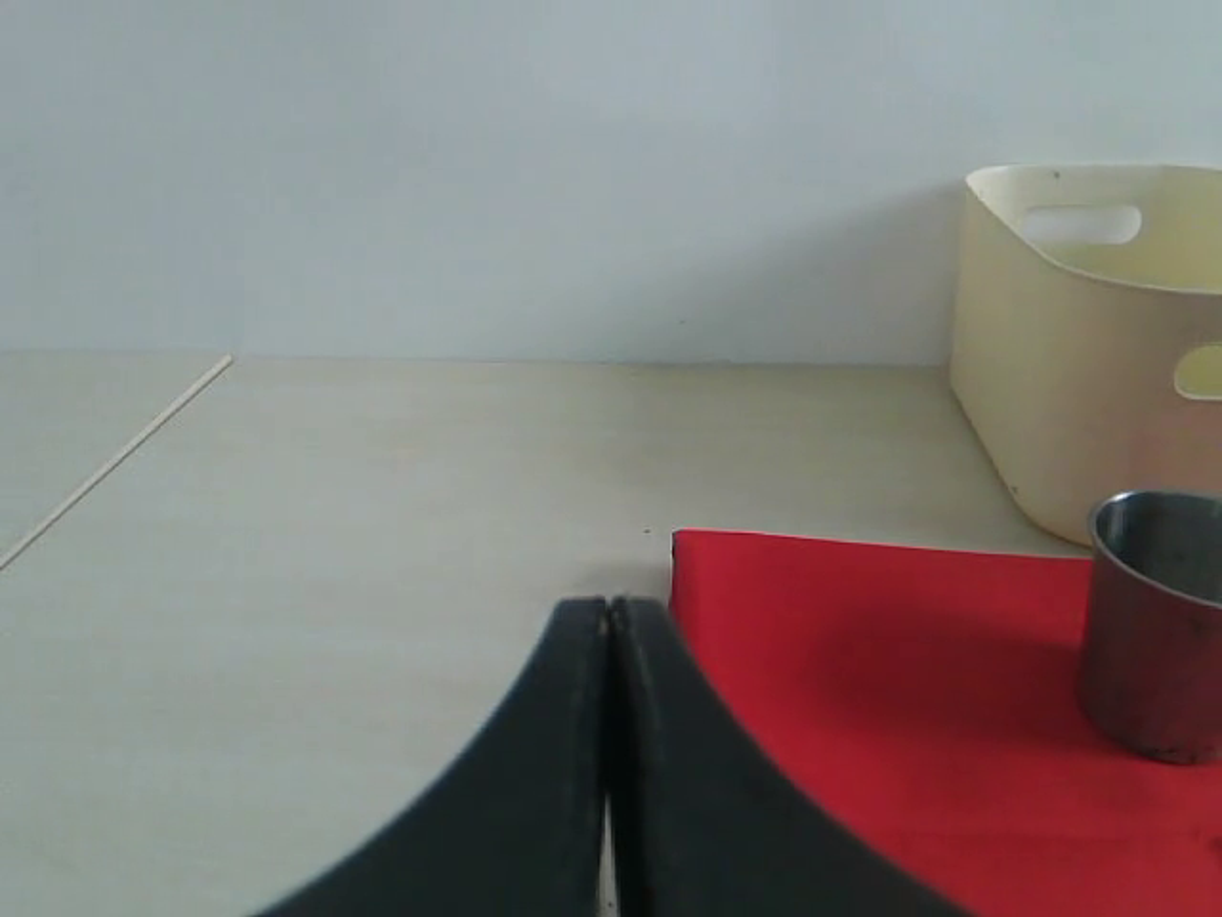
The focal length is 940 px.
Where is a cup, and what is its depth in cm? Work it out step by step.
Pixel: (1159, 623)
Edge pixels: (1149, 491), (1149, 757)
Apparent span = 757 - 491 = 266 px
Real span ~ 10.2 cm
Depth = focal length * real span / apparent span = 940 * 10.2 / 266 = 36.0 cm
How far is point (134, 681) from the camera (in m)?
0.416
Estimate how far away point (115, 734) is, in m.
0.390
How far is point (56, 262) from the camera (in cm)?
71.3
